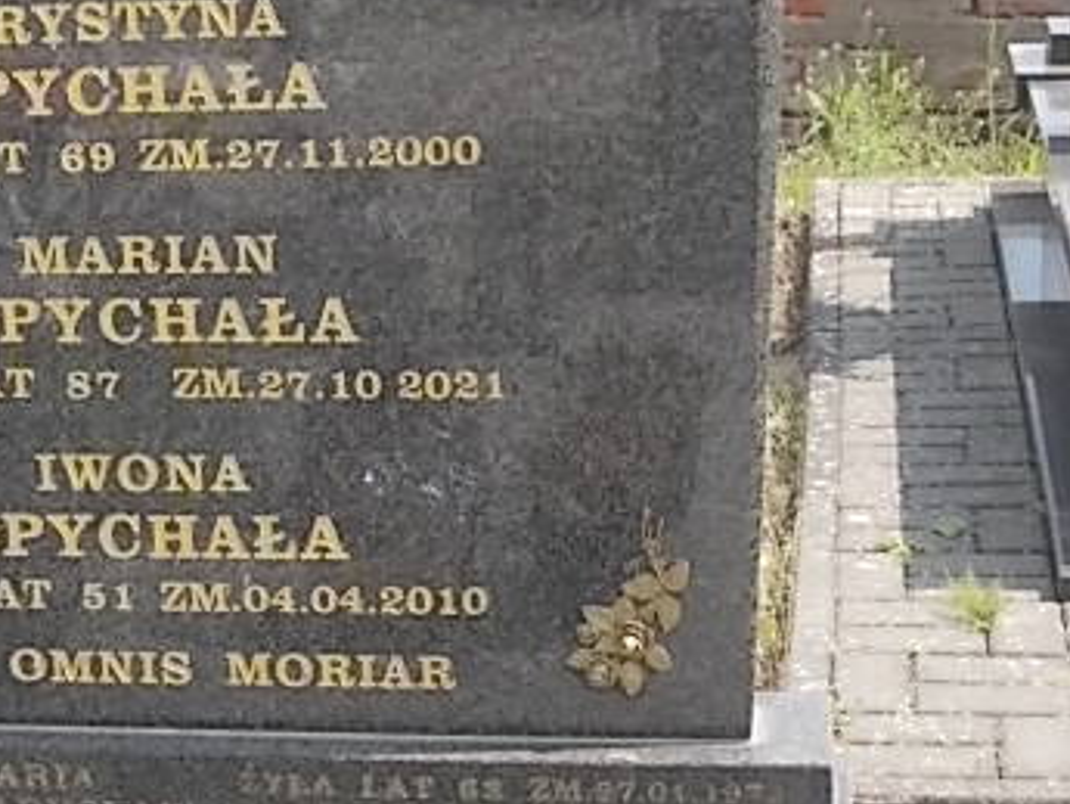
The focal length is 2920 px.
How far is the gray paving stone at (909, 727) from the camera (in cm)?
368.7
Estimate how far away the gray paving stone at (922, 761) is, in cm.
359.2
